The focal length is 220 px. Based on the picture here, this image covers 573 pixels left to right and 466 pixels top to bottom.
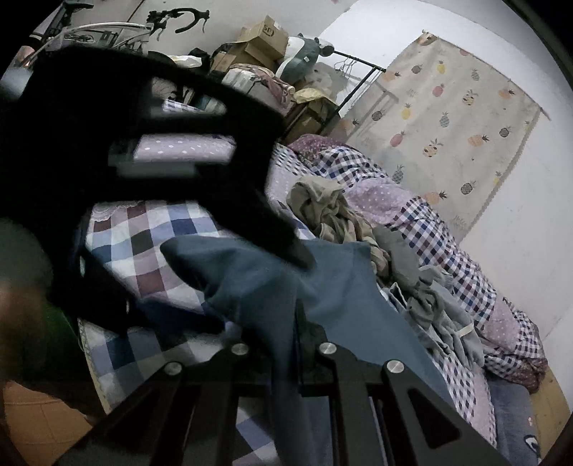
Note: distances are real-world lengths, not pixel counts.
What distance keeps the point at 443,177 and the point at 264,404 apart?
59.91 inches

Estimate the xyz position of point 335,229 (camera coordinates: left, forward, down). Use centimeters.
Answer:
(-10.1, 41.1, -3.6)

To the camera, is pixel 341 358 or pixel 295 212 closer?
pixel 341 358

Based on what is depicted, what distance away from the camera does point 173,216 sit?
0.218 metres

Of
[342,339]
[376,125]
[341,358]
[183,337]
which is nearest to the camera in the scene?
[341,358]

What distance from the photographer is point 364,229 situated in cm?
49.3

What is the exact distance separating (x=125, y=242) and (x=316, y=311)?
0.204m

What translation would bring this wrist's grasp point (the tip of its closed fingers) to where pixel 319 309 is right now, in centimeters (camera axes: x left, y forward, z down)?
(-3.3, 7.1, 2.1)

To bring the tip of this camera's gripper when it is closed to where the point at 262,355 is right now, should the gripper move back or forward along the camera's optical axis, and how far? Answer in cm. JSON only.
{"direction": "back", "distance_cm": 5.6}

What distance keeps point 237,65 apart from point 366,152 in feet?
3.569

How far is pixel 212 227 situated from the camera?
0.751 feet

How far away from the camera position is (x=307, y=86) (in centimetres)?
130.9

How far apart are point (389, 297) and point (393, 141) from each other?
1.320 metres

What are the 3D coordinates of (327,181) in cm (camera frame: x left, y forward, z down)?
(-8.7, 41.0, -13.1)

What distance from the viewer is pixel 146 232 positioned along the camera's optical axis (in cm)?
19.7

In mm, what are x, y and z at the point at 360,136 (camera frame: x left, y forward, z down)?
(-575, 1401, -826)

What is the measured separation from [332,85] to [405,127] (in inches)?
27.48

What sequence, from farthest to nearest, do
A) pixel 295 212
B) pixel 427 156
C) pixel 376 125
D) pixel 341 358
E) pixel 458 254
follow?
pixel 376 125, pixel 427 156, pixel 458 254, pixel 295 212, pixel 341 358

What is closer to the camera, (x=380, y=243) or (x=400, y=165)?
(x=380, y=243)

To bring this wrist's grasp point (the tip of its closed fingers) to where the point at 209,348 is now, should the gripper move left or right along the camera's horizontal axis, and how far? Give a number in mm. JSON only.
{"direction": "left", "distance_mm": 59}

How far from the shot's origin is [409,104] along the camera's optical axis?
3.762 ft

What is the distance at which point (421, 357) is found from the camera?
0.251 m

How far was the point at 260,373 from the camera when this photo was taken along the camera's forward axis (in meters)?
0.065

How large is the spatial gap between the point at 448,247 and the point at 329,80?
155.4 cm

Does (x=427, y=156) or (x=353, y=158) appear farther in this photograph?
(x=427, y=156)

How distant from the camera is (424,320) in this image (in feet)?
1.179

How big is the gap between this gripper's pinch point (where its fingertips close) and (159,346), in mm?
106
